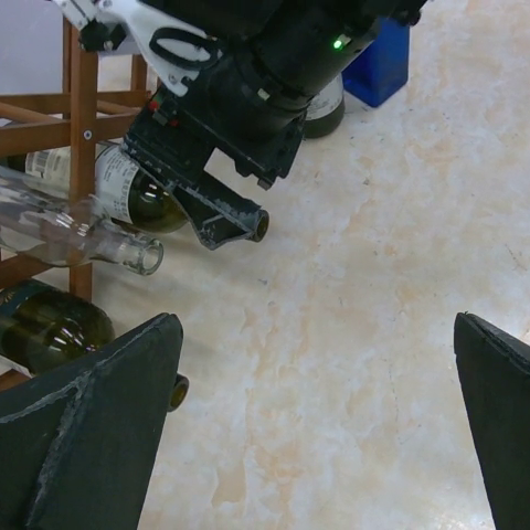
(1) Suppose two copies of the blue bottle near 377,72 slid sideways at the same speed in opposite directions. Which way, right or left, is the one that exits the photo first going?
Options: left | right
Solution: right
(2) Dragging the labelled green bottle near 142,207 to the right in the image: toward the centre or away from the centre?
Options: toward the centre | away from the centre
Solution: toward the centre
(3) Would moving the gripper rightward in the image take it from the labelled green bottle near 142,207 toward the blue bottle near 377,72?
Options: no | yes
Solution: yes
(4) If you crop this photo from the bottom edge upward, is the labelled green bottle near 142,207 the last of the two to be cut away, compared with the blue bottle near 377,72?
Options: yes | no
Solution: no
